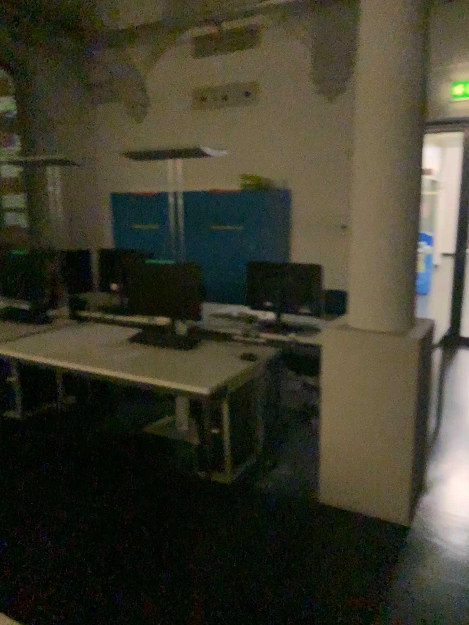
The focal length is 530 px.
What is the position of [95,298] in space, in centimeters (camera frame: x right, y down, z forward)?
(-110, -6, 418)

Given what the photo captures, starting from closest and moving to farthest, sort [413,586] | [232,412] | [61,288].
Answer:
1. [413,586]
2. [232,412]
3. [61,288]

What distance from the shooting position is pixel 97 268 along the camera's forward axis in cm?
427

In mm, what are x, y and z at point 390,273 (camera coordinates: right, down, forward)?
(754, -154, 2520)

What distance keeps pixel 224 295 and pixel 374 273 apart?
2425 millimetres

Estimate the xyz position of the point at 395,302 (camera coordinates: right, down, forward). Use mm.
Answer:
(779, -14, 2525)

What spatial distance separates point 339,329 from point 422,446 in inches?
46.1

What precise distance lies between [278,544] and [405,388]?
94 cm

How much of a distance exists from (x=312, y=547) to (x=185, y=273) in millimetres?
1702

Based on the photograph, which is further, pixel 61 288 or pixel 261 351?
pixel 61 288

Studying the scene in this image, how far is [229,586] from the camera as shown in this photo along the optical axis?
2207mm

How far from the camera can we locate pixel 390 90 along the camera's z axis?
94.1 inches

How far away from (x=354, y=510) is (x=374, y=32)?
2.33 meters

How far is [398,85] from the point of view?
2365 mm

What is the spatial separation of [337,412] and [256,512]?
669mm

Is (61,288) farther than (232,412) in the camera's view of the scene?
Yes

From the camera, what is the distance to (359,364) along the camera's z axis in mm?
2582

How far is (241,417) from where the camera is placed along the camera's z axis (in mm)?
2965

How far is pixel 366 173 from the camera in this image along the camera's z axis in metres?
2.49

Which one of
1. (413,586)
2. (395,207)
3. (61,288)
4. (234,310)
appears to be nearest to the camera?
(413,586)

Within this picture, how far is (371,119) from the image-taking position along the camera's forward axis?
2467 millimetres

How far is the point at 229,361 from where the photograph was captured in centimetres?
290

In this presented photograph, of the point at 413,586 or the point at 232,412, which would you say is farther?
the point at 232,412
